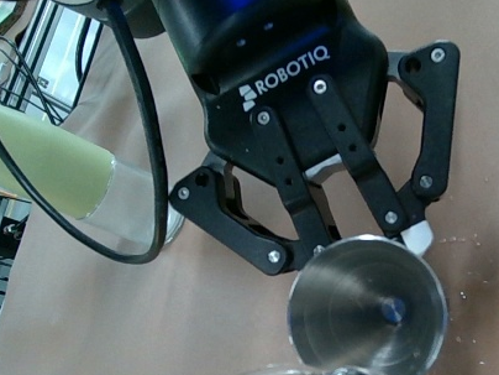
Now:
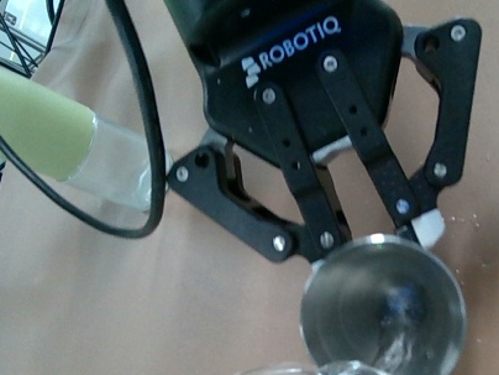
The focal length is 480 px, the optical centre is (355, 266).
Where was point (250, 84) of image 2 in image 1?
[246, 108]
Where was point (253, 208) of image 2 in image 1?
[251, 225]
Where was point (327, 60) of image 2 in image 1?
[317, 83]
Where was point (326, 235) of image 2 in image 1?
[319, 247]
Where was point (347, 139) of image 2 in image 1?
[338, 156]
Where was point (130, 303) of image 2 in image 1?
[142, 338]
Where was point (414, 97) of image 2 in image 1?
[409, 126]
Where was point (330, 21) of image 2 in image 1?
[320, 50]
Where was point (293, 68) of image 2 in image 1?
[286, 92]
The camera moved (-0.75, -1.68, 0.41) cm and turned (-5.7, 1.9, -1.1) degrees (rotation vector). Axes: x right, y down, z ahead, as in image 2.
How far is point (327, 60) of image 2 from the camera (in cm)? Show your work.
Match in image 1: (317, 83)
Lens distortion: small
With the camera's turn undone = (317, 83) rotated by (5.7, -1.9, 1.1) degrees = (303, 24)
Disparity in y = 24 - 60 = -36 px
Pixels from centre = 24 - 266 = -242 px
Depth = (focal length * move down - pixels from centre * move ahead) / disparity = (480 * (-1.68) - (-242) * 0.41) / (-36) = (-806.4 - (-99.22)) / (-36) = -707.18 / (-36) = 19.6 cm
